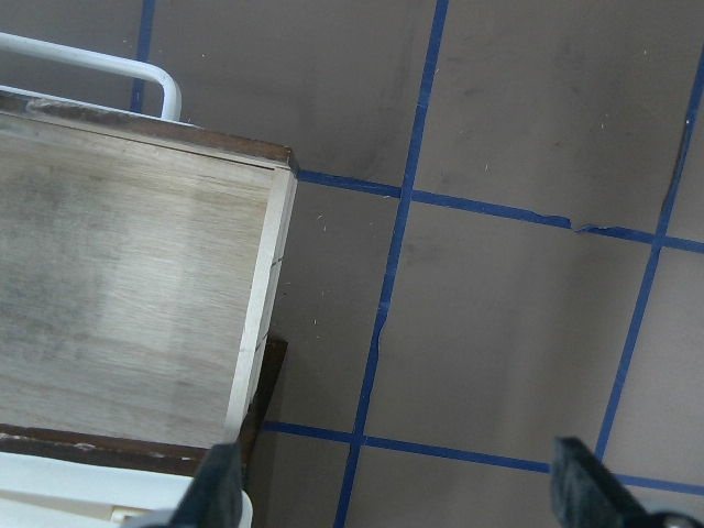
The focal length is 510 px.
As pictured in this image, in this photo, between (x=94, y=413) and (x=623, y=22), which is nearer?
(x=94, y=413)

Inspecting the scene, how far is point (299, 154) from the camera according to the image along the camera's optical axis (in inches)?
17.70

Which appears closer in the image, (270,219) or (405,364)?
(270,219)

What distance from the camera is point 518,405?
1.619 ft

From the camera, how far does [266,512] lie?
19.85 inches

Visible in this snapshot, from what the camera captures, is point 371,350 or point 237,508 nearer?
point 237,508

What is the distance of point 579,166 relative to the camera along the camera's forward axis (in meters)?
0.456

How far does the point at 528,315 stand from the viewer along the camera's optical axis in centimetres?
47.8

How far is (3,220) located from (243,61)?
0.732 feet

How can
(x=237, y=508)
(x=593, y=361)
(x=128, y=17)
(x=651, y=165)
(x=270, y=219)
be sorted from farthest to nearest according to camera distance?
(x=593, y=361) > (x=651, y=165) > (x=128, y=17) > (x=270, y=219) > (x=237, y=508)

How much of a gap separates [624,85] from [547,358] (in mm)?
255

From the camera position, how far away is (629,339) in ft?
1.592

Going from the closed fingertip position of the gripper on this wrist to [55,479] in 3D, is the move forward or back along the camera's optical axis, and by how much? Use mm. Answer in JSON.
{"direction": "forward", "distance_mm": 108}

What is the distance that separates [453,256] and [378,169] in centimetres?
10.4

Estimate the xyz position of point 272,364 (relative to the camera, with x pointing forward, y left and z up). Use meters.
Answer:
(0.418, 0.066, -0.081)

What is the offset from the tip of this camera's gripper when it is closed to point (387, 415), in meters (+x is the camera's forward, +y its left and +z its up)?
(0.331, -0.021, -0.086)

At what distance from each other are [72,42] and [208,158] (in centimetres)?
23.6

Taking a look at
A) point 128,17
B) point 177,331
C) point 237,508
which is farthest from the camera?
point 128,17

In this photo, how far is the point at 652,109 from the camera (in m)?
0.449

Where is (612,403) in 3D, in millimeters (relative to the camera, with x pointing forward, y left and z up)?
(496, -252, -134)

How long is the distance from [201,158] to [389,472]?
356 millimetres

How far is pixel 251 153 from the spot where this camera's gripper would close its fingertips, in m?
0.179

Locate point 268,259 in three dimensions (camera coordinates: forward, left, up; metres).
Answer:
(0.295, 0.049, 0.004)

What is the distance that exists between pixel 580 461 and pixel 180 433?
29.3cm

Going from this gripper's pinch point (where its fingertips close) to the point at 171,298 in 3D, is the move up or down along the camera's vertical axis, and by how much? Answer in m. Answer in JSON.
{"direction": "up", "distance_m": 0.036}

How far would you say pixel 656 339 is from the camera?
486 mm

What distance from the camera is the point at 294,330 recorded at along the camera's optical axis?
47.5 centimetres
